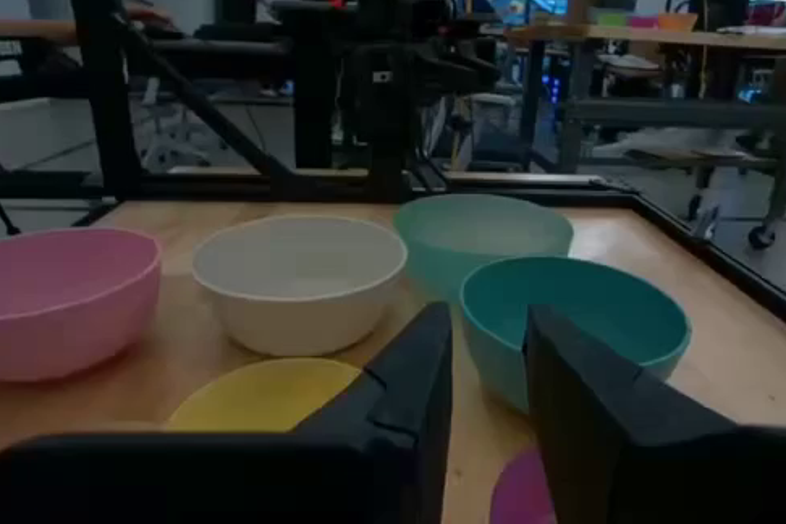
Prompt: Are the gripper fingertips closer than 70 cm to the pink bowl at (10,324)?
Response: Yes.

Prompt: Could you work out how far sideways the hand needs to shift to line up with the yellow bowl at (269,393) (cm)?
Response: 11.1 cm left.

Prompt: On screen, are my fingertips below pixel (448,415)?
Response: No.

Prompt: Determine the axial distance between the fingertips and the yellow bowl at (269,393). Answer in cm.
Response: 17.8 cm.

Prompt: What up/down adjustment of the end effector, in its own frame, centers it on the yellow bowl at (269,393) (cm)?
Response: 15.4 cm down.

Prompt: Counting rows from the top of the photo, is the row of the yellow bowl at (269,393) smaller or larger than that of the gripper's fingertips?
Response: Larger.

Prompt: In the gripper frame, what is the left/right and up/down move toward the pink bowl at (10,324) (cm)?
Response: 25.9 cm left, 10.2 cm down.

